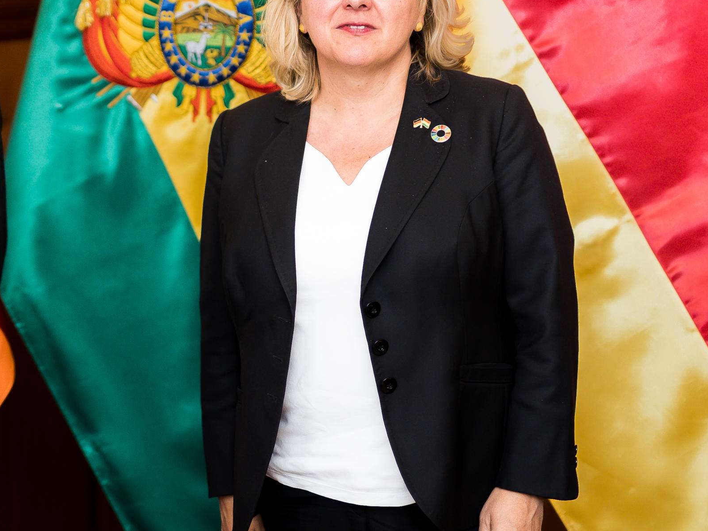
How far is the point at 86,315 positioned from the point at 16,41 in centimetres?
83

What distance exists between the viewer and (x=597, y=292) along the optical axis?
2.12 metres

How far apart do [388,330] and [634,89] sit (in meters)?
0.62

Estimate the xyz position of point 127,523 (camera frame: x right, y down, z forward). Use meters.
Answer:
(-0.35, 0.40, 2.25)

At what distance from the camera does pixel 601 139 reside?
82.3 inches

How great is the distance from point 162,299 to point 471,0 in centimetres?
65

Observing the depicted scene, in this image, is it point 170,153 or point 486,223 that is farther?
point 170,153

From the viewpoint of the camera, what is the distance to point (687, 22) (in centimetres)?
205

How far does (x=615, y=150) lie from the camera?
2089 millimetres

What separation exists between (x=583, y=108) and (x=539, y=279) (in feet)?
1.47

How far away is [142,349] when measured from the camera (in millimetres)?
2208

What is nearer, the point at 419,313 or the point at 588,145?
the point at 419,313

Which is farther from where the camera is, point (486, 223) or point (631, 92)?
point (631, 92)

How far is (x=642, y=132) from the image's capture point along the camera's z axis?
6.82 ft

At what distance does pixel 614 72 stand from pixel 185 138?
2.13ft

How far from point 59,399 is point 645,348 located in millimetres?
874

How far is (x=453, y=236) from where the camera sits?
5.55 feet

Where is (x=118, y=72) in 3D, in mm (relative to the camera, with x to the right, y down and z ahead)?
(-365, -300, 2192)

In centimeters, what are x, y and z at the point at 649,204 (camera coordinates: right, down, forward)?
(42, -9, 210)

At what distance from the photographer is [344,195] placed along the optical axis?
1.74m

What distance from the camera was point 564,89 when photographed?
2.09m
